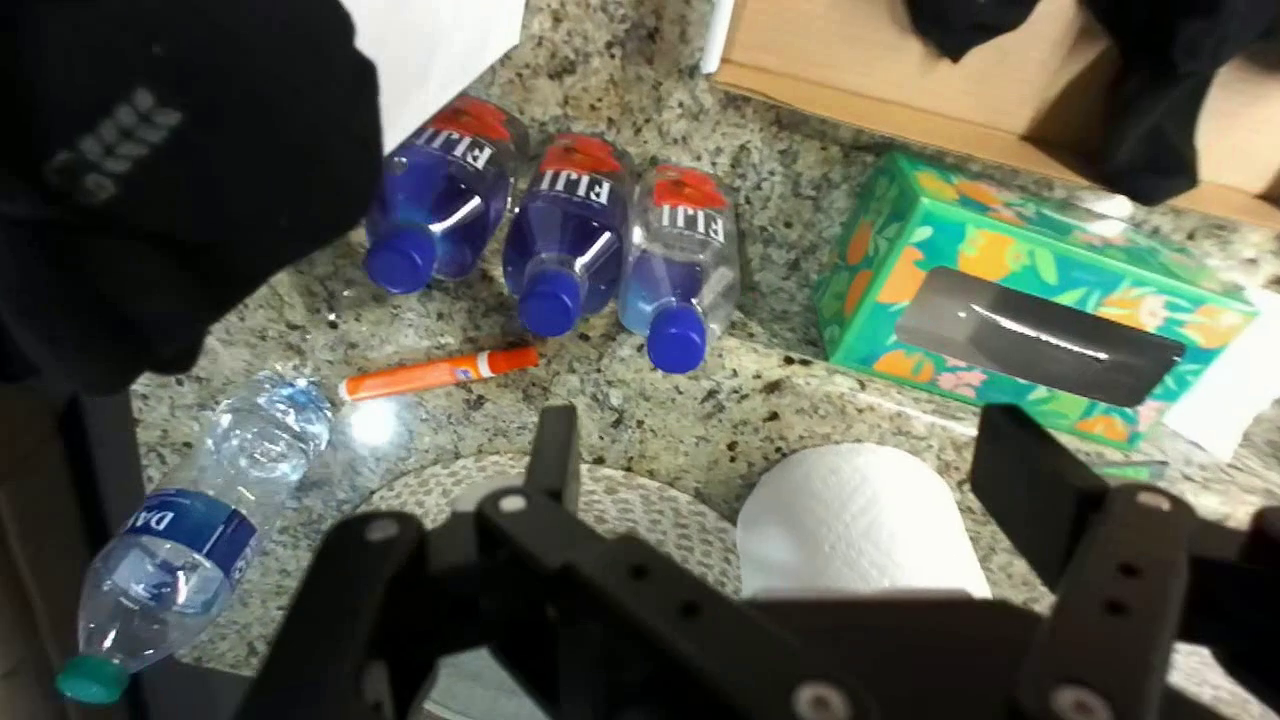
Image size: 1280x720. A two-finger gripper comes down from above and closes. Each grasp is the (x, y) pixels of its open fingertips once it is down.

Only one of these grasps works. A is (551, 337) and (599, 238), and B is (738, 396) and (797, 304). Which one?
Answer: A

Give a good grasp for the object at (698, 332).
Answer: [[498, 267], [609, 309]]

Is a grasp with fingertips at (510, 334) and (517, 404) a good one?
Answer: No

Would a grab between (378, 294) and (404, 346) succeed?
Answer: No

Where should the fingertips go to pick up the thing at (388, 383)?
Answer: [[427, 342], [451, 389]]

